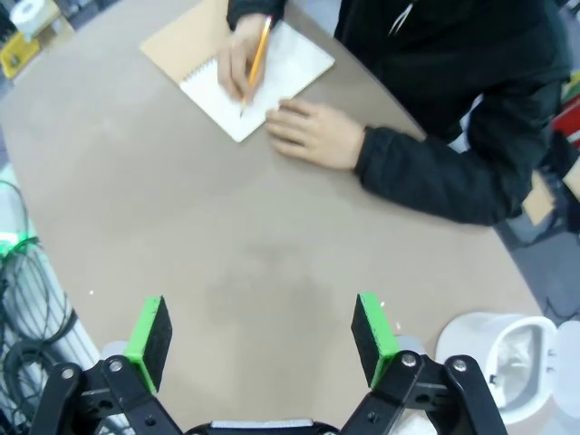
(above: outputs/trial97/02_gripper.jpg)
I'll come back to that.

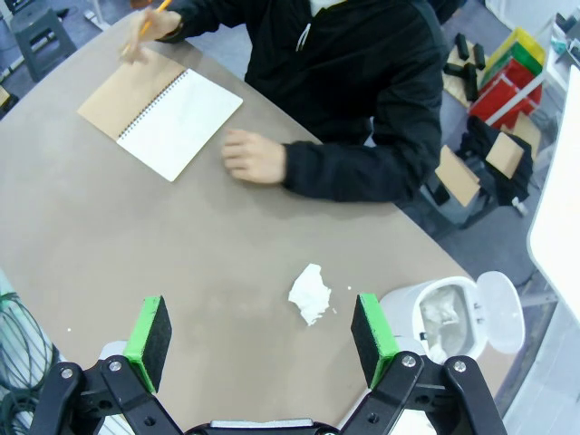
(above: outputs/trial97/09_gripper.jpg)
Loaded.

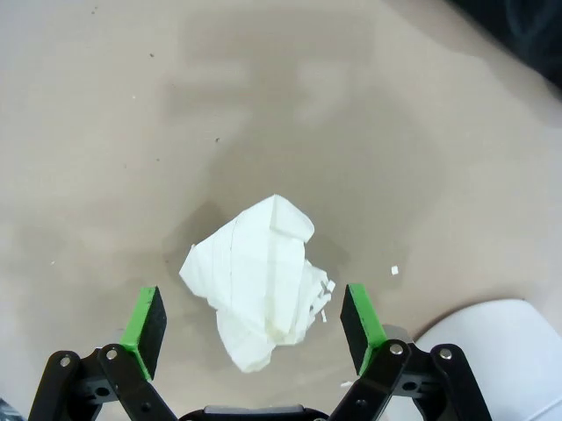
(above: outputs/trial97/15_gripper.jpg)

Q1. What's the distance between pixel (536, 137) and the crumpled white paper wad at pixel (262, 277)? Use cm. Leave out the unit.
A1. 16.5

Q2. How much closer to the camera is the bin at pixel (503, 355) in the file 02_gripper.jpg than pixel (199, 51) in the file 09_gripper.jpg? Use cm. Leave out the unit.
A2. 27.5

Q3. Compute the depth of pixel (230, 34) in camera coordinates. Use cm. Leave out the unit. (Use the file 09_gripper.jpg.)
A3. 171.6

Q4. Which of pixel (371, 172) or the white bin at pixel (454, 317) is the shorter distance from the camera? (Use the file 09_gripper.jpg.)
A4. white bin at pixel (454, 317)

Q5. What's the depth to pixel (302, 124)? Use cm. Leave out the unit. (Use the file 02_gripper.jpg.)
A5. 42.8

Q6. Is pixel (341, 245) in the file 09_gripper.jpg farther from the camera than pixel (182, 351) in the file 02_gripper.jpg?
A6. yes

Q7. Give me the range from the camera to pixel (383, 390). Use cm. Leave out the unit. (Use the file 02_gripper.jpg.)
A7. 8.2

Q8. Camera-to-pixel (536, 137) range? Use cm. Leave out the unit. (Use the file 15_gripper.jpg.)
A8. 13.3

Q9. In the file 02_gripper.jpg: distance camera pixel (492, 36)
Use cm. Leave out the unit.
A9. 32.0

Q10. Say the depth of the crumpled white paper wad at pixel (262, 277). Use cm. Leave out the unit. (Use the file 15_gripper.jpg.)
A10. 10.4

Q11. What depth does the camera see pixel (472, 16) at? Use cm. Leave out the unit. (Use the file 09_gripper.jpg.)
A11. 226.3

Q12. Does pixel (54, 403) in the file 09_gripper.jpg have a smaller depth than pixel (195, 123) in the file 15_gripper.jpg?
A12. yes

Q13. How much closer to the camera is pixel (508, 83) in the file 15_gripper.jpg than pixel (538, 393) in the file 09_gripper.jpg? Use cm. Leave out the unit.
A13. 110.9

